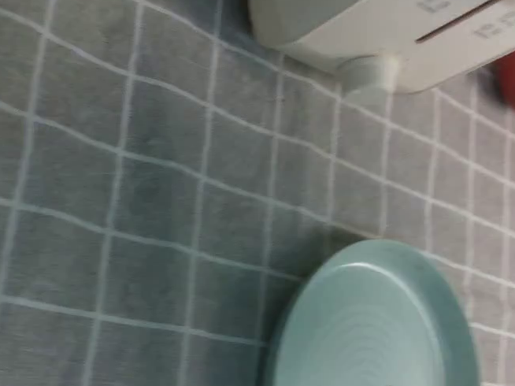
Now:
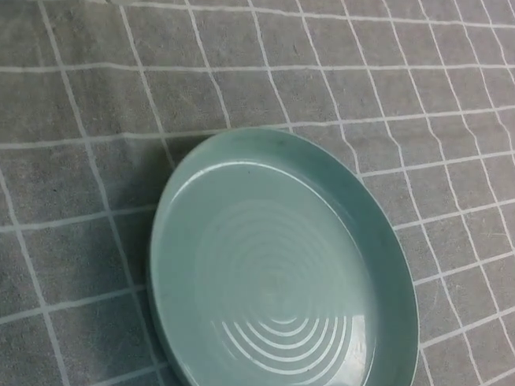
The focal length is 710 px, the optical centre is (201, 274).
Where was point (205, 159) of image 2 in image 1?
[355, 255]
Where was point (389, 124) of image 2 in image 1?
[506, 288]
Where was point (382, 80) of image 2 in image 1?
[514, 247]
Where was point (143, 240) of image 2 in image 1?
[280, 305]
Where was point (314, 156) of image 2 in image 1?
[441, 292]
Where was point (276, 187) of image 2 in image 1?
[398, 305]
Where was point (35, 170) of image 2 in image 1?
[224, 210]
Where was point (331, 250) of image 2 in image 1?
[420, 379]
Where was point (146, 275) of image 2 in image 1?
[275, 337]
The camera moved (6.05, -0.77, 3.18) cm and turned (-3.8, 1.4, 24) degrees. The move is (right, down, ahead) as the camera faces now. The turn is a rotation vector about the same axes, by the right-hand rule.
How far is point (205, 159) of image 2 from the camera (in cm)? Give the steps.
Match in image 1: (355, 255)
Lens distortion: small
Corrected for the turn = (355, 255) rotated by (3.8, -1.4, -24) degrees = (308, 152)
Parallax in x = 308 - 205 = 103 px
Pixels from centre = 308 - 201 = 107 px
Depth = (focal length * move right - pixels from centre * move ahead) / parallax = (710 * 6.05 - 107 * 3.18) / 103 = (4295.5 - 340.26) / 103 = 3955.24 / 103 = 38.4 cm
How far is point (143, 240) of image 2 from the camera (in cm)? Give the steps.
Match in image 1: (280, 305)
Lens distortion: small
Corrected for the turn = (280, 305) rotated by (3.8, -1.4, -24) degrees = (259, 228)
Parallax in x = 259 - 143 = 116 px
Pixels from centre = 259 - 201 = 58 px
Depth = (focal length * move right - pixels from centre * move ahead) / parallax = (710 * 6.05 - 58 * 3.18) / 116 = (4295.5 - 184.44) / 116 = 4111.06 / 116 = 35.4 cm
